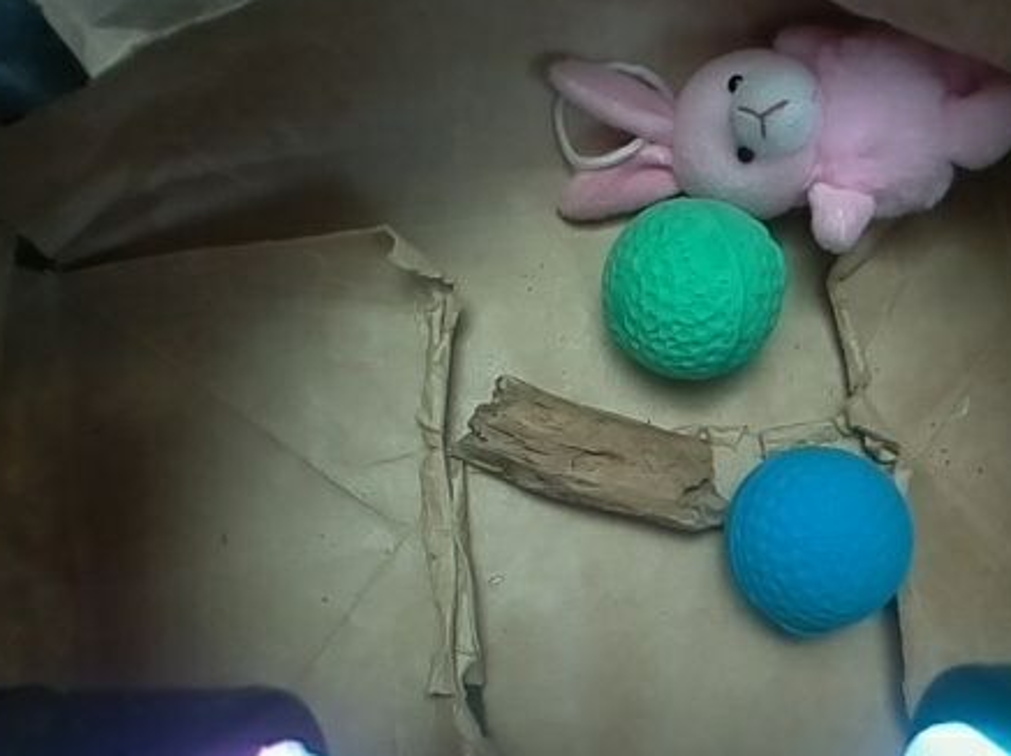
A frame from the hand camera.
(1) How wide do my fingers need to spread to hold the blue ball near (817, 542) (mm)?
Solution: Approximately 39 mm.
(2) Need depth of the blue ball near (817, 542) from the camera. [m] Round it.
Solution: The depth is 0.16 m.
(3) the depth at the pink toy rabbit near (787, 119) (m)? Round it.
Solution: That's 0.15 m.
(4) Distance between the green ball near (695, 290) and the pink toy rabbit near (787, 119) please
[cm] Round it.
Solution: They're about 4 cm apart.
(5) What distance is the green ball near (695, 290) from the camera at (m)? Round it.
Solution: I'd estimate 0.15 m.
